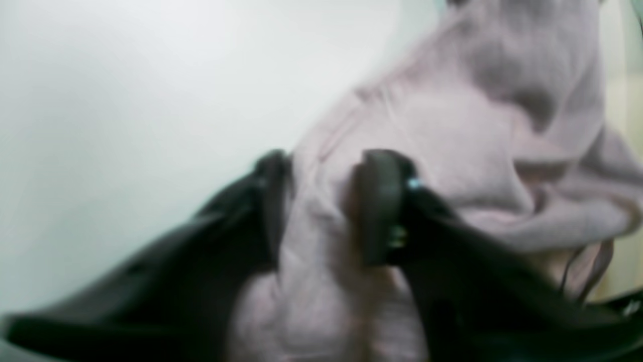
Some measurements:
The surface at x=26, y=219 has a depth from the camera of 76 mm.
The surface at x=156, y=202 lies at a distance from the surface at x=24, y=216 of about 33 mm.
The distance between the lens and the surface at x=399, y=46 is 129 mm.
The photo places the surface at x=48, y=140 at a depth of 78 mm.
Seen from the camera, the surface at x=365, y=81 lies at a depth of 122 mm.
The depth at the surface at x=82, y=62 is 81 mm.
